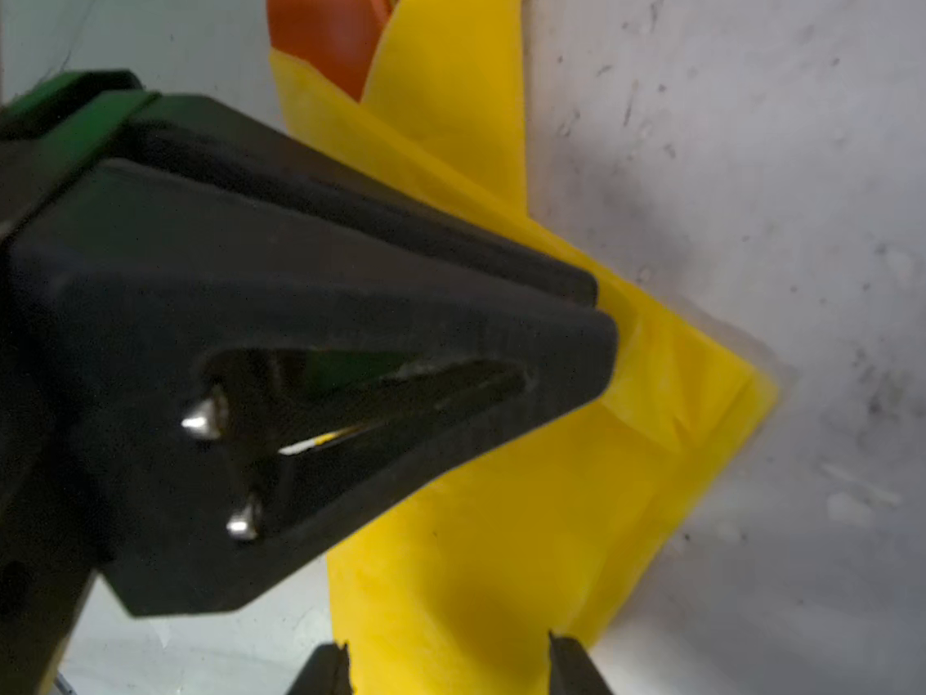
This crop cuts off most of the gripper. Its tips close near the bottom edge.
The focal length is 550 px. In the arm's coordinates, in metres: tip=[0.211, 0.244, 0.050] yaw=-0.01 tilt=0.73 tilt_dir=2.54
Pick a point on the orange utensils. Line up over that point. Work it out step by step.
Orange utensils: at (319, 6)
Spot straight below the gripper: (505, 604)
Offset right in the image ≈ -0.037 m
Offset up in the image ≈ 0.117 m
Image right, in the arm's axes = (cos(yaw), sin(yaw)) = (cos(-0.01), sin(-0.01)) = (1.000, -0.010)
Image up, in the arm's axes = (-sin(yaw), cos(yaw)) = (0.010, 1.000)
Move = offset right × image right + offset up × image up = -0.037 × (1.000, -0.010) + 0.117 × (0.010, 1.000) = (-0.036, 0.117) m
New position = tip + move = (0.211, 0.244) + (-0.036, 0.117) = (0.175, 0.361) m
Length of the move = √((-0.036)² + 0.117²) = 0.122 m
Lined up before the move (within 0.02 m)? 0.122 ≥ 0.02, so no
